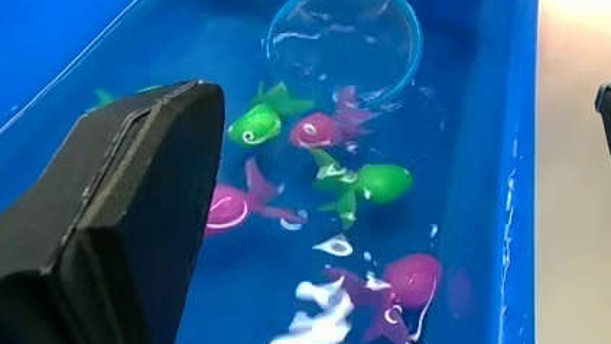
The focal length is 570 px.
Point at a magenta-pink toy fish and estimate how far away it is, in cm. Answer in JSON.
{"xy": [231, 204], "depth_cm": 20.4}
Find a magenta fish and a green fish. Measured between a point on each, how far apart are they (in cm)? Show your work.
Magenta fish: at (412, 276), depth ≈ 19.4 cm
Green fish: at (260, 123), depth ≈ 22.4 cm
Gap in the image plane ≈ 7.8 cm
Depth gap = 22.4 - 19.4 = 3.0 cm
Distance = sqrt(gap in the image plane^2 + depth gap^2) = sqrt(7.8^2 + 3.0^2) = 8.4 cm
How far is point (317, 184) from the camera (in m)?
0.217
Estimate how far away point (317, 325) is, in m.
0.179
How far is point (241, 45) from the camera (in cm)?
27.8
